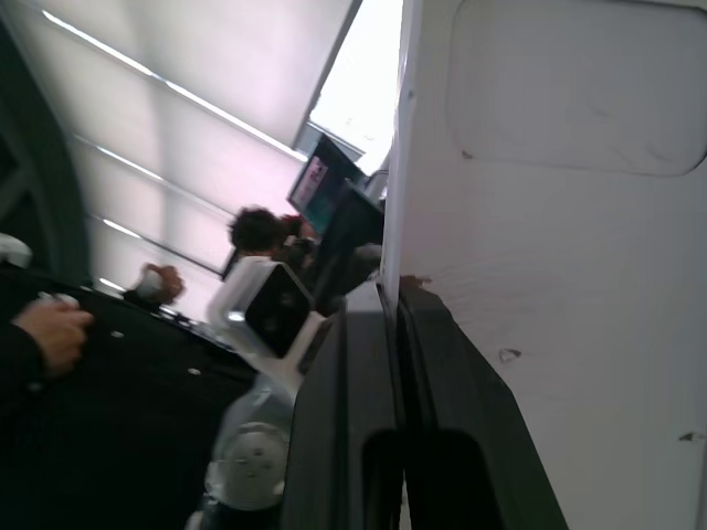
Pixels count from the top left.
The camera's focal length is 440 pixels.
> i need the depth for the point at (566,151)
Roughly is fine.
The point at (566,151) appears at a camera distance of 5 inches.
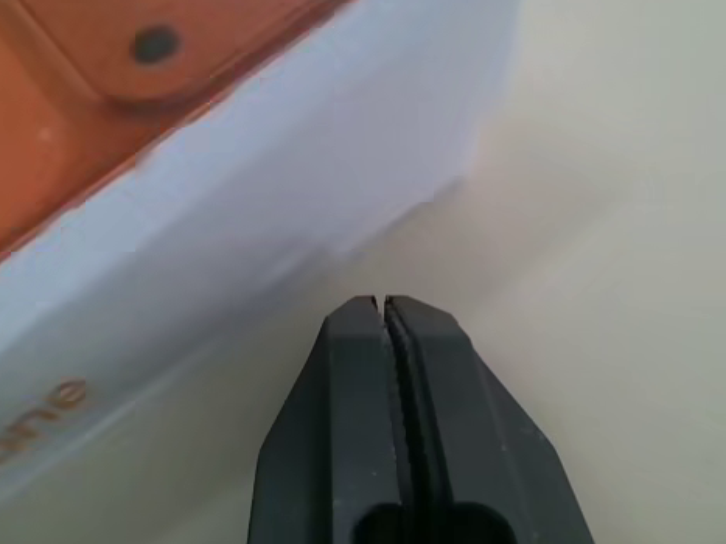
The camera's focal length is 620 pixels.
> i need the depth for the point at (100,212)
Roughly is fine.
The point at (100,212) appears at a camera distance of 3 inches.
